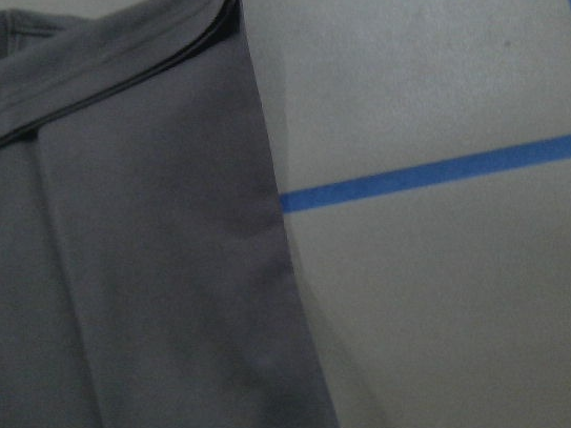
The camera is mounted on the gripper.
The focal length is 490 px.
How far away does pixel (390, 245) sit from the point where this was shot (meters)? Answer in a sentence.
The distance from the camera to pixel (390, 245) is 0.216 m.
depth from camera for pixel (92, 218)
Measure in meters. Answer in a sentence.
From where the picture was taken, pixel (92, 218) is about 0.245 m away.
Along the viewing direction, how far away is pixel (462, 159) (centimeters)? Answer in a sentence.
The distance from the camera to pixel (462, 159) is 21.4 cm.
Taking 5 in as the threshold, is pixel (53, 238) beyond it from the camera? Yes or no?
yes
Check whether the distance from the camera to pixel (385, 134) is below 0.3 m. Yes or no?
yes
